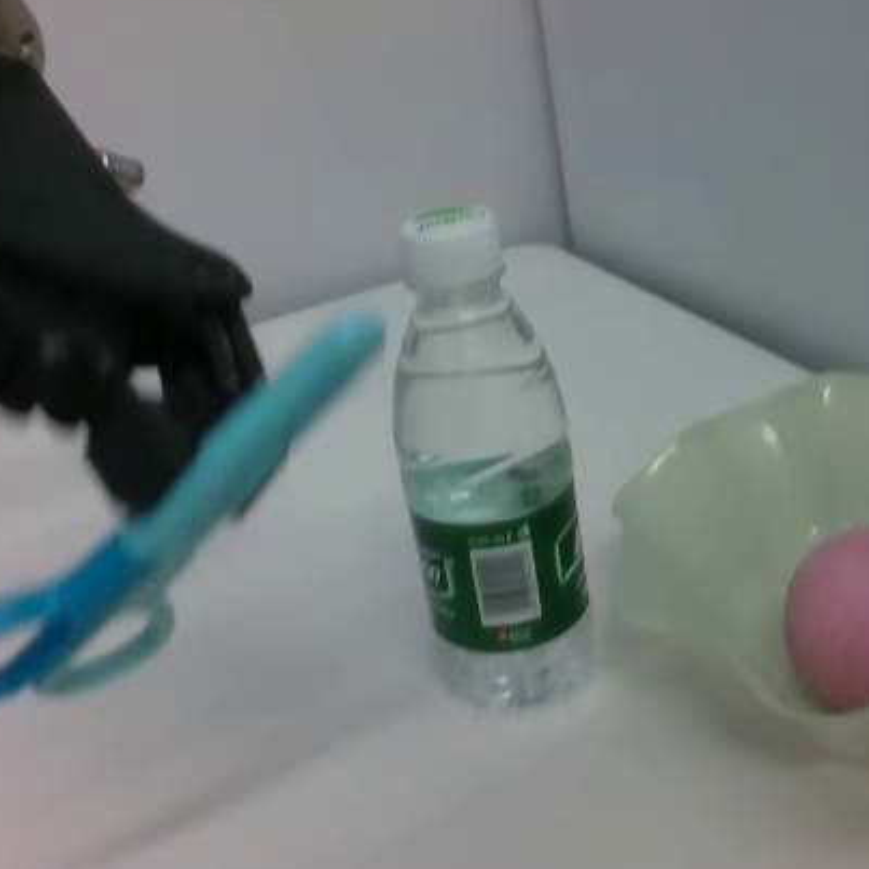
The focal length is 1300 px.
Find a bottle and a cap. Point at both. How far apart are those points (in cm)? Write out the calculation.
Bottle: pixel (484, 451), depth ≈ 43.2 cm
Cap: pixel (449, 242), depth ≈ 41.0 cm
Gap across the image ≈ 6.7 cm
Depth gap = 43.2 − 41.0 = 2.2 cm
Distance = √(gap across the image² + depth gap²) = √(6.7² + 2.2²) = 7.1 cm
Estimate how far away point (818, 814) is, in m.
0.415
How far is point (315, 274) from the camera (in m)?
0.888
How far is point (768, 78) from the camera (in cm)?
67.7
